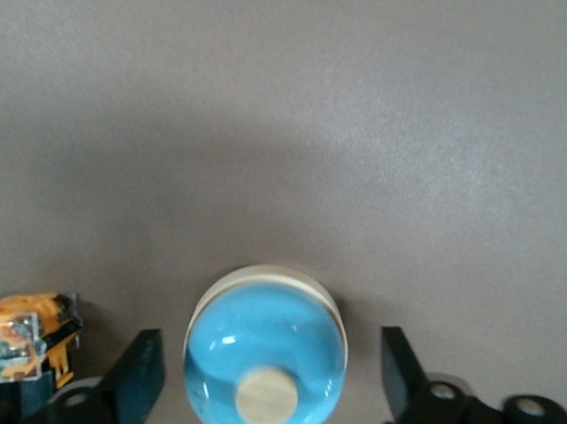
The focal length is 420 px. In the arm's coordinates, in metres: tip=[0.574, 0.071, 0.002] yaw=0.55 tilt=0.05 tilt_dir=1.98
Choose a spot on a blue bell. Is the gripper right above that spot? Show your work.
Blue bell: at (265, 364)
Going straight down, the gripper lands at: (271, 339)
Gap right in the image ≈ -0.001 m
Gap up in the image ≈ 0.004 m
Image right, in the arm's axes = (cos(yaw), sin(yaw)) = (cos(0.55), sin(0.55)) = (0.853, 0.523)
Image up, in the arm's axes = (-sin(yaw), cos(yaw)) = (-0.523, 0.853)
Move = gap right · image right + gap up · image up = -0.001 · (0.853, 0.523) + 0.004 · (-0.523, 0.853) = (-0.003, 0.003) m
Goal = tip + move = (0.574, 0.071) + (-0.003, 0.003) = (0.571, 0.074) m
Distance to move = √((-0.003)² + 0.003²) = 0.004 m
Lined up (within 0.02 m)? 0.004 < 0.02, so yes
